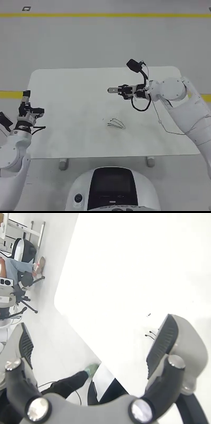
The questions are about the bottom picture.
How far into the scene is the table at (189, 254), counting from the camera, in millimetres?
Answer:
Close to 290 mm.
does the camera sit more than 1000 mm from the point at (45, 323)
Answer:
yes
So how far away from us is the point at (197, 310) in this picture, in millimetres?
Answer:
I'd estimate 282 mm.
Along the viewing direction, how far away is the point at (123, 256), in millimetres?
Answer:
Approximately 396 mm.
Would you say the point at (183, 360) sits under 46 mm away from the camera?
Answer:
no
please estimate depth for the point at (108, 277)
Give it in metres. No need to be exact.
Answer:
Estimated at 0.43 m.
